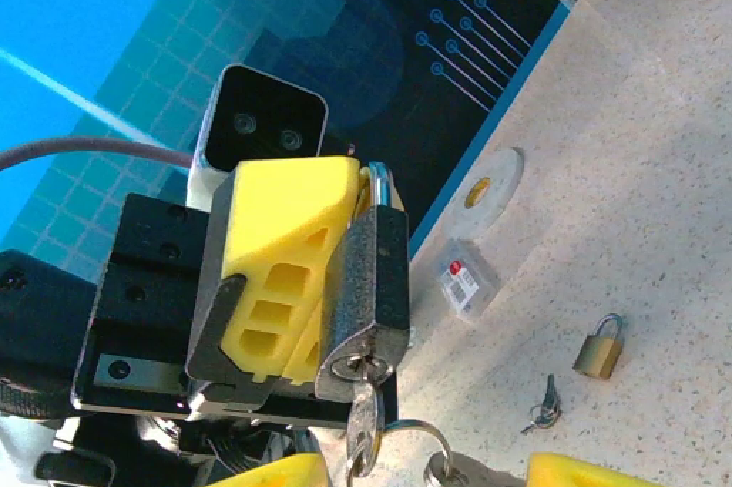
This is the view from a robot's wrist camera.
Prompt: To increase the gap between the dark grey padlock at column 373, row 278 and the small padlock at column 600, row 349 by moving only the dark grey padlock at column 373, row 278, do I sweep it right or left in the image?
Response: left

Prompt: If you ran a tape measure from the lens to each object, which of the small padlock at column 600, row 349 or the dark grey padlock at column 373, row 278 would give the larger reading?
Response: the small padlock

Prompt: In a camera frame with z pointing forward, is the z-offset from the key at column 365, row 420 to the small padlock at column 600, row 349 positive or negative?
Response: positive

